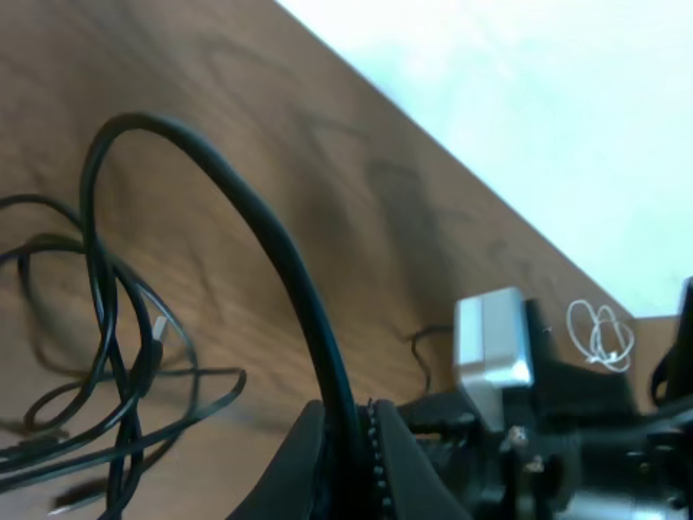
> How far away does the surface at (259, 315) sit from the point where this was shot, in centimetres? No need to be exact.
40 centimetres.
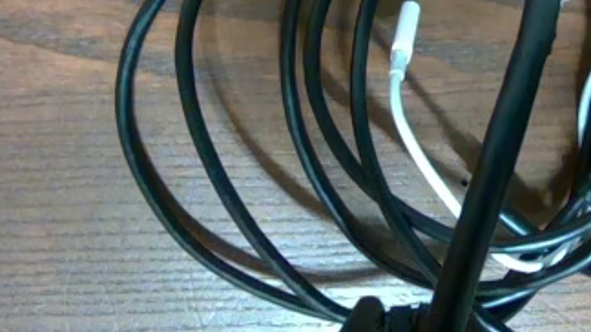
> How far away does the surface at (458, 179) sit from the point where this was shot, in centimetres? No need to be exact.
19 centimetres.
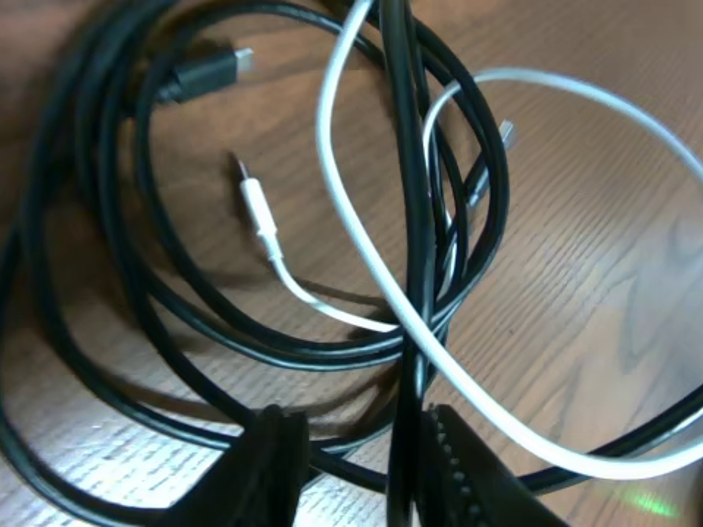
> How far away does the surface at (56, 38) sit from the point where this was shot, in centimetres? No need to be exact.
13 centimetres.
